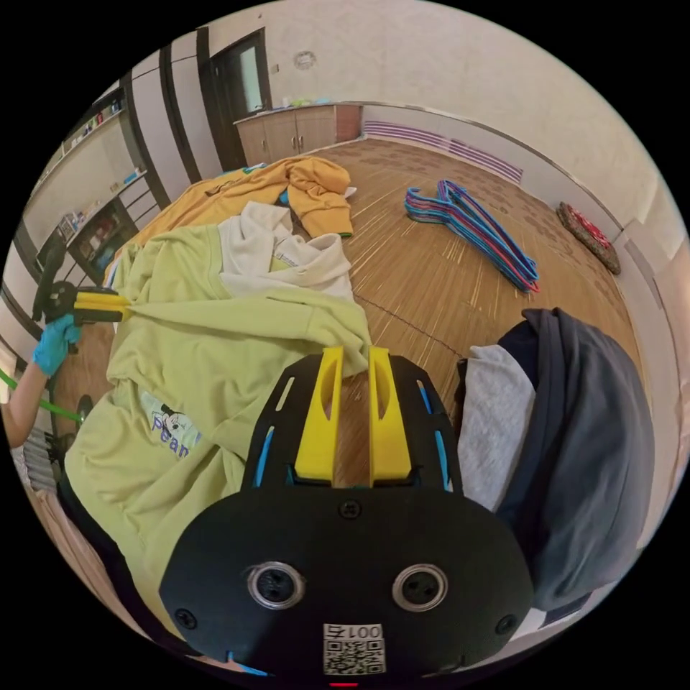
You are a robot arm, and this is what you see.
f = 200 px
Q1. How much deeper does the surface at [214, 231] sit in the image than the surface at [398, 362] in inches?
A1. Approximately 9.0 inches

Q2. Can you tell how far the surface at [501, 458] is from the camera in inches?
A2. Approximately 5.2 inches

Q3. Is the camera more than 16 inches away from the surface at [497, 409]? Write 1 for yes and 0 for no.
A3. 0

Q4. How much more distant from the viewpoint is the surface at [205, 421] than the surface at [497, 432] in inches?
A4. Approximately 1.9 inches

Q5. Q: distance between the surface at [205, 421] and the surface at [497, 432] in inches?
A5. Approximately 12.5 inches

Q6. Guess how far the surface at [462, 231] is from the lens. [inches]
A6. Approximately 17.3 inches

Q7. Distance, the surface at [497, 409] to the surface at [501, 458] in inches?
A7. Approximately 2.0 inches

